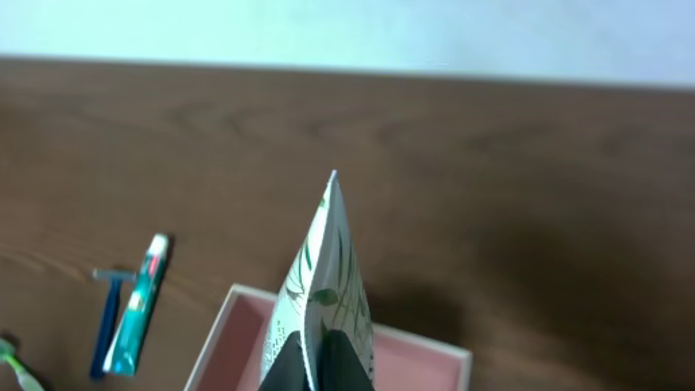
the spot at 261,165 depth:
526 millimeters
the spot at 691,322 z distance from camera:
385 millimeters
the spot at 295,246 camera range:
466 millimeters
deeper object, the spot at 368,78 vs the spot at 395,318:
The spot at 368,78
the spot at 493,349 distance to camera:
390 millimeters
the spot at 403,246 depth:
451 millimeters
